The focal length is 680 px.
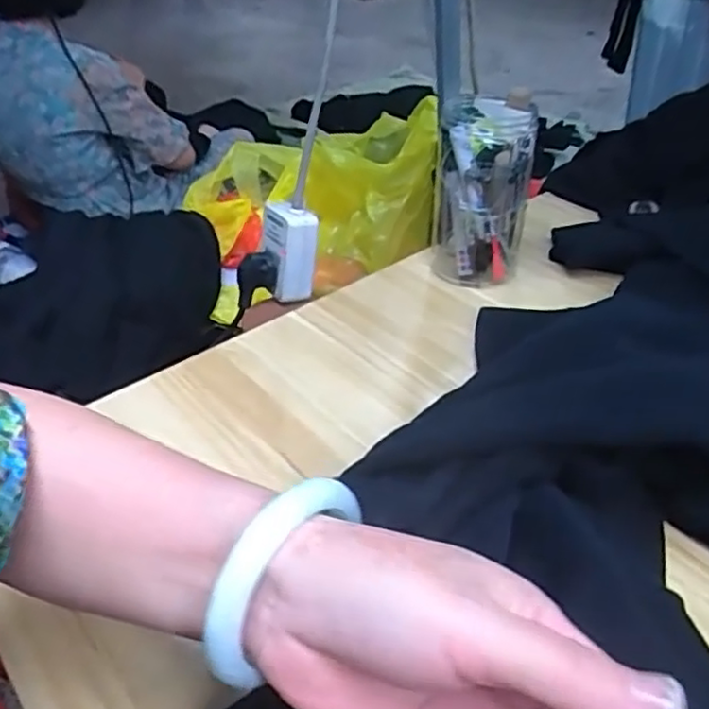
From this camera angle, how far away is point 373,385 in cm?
52.9

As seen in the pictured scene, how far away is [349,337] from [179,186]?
4.009 ft

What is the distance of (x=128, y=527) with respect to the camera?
238mm

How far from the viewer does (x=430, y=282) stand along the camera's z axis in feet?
2.083

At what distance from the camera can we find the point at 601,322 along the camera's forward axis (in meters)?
0.459

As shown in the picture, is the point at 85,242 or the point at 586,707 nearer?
the point at 586,707

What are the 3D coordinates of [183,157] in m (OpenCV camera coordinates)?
(-0.369, -0.426, 1.476)

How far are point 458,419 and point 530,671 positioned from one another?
241mm

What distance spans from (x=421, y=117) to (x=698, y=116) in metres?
0.287

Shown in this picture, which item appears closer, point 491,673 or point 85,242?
point 491,673

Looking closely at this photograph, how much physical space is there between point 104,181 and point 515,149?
1.123 meters

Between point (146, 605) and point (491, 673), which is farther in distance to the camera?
point (146, 605)

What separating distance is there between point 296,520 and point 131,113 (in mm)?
1365

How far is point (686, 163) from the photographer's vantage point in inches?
26.93

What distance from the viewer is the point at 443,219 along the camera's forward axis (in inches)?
24.96

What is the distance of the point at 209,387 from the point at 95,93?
3.437 feet

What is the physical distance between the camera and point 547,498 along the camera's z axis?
1.203 ft

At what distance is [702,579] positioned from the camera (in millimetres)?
384

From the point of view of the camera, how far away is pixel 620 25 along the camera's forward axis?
81.22 inches

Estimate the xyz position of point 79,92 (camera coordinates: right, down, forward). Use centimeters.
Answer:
(-53.3, -50.9, 132.4)

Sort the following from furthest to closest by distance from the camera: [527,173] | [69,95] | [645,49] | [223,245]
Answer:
[645,49] > [69,95] > [223,245] > [527,173]

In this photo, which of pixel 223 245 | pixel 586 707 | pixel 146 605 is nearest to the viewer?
pixel 586 707

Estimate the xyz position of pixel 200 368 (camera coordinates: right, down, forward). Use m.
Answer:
(-0.124, 0.011, 0.553)
